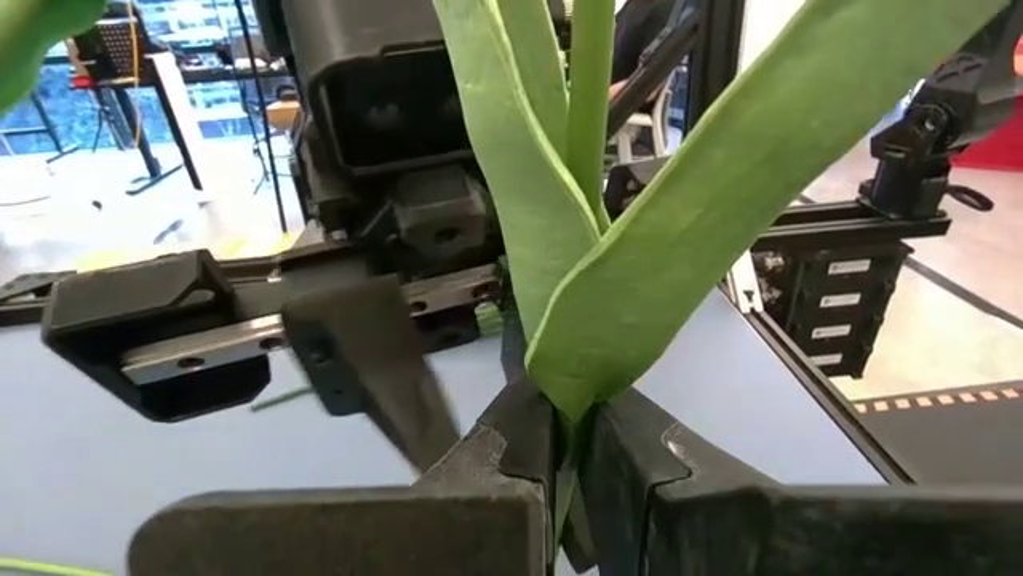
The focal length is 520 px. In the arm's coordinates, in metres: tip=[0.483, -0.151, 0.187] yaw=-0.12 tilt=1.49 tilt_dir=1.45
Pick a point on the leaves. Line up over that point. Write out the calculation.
Leaves: at (560, 392)
Where the gripper would land: (564, 383)
Gap right in the picture ≈ -0.003 m
Gap up in the picture ≈ -0.020 m
Picture right, in the arm's axes = (cos(yaw), sin(yaw)) = (cos(-0.12), sin(-0.12)) = (0.993, -0.120)
Picture up, in the arm's axes = (-sin(yaw), cos(yaw)) = (0.120, 0.993)
Move = gap right * picture right + gap up * picture up = -0.003 * (0.993, -0.120) + (-0.020) * (0.120, 0.993) = (-0.005, -0.019) m
Goal = tip + move = (0.483, -0.151) + (-0.005, -0.019) = (0.478, -0.170) m
Length of the move = sqrt((-0.005)^2 + (-0.019)^2) = 0.01965 m
Lined up already (within 0.02 m)? 0.01965 < 0.02, so yes
